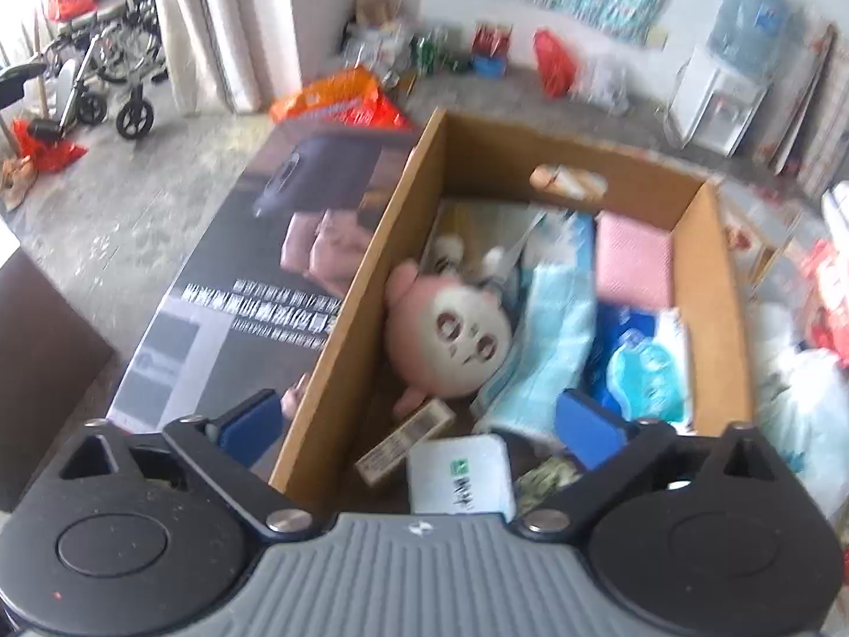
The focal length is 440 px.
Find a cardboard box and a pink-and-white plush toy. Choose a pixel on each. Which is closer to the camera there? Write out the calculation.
Cardboard box: pixel (461, 155), depth ~ 42.2 cm
Pink-and-white plush toy: pixel (449, 335), depth ~ 29.4 cm
Comparison: 29.4 < 42.2
Closer: pink-and-white plush toy
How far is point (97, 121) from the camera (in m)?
1.299
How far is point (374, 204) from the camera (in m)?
0.530
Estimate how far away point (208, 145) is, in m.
1.231
